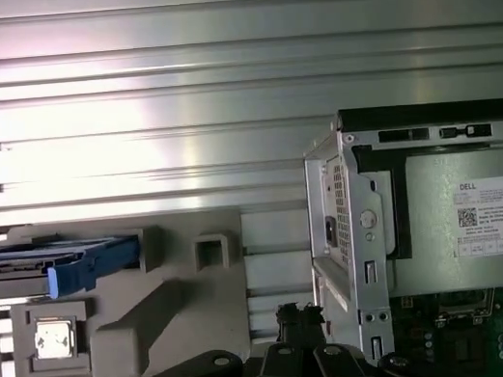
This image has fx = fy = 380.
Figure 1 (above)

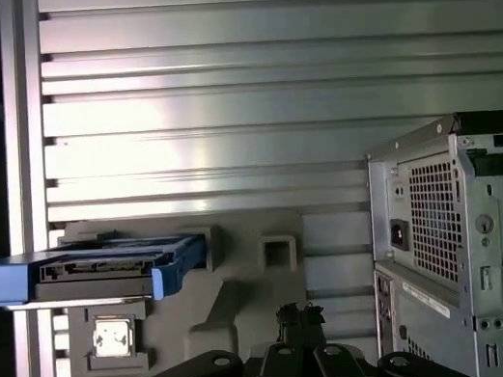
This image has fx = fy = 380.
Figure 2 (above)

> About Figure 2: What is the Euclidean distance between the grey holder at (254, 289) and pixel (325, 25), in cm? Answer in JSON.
{"answer_cm": 25.4}
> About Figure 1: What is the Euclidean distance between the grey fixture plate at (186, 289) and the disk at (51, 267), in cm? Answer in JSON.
{"answer_cm": 16.0}
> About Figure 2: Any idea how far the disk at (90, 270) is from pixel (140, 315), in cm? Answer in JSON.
{"answer_cm": 14.9}
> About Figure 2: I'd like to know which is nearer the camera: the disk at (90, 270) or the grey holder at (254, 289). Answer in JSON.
{"answer": "disk"}
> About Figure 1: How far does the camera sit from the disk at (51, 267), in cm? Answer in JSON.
{"answer_cm": 21.0}
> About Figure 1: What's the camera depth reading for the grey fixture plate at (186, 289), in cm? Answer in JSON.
{"answer_cm": 35.4}
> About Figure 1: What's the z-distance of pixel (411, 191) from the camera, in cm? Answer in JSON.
{"answer_cm": 20.0}
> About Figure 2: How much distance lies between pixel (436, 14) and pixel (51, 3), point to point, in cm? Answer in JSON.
{"answer_cm": 36.4}
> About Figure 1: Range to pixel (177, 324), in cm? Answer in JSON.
{"answer_cm": 35.3}
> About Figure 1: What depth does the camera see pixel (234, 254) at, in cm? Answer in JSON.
{"answer_cm": 35.2}
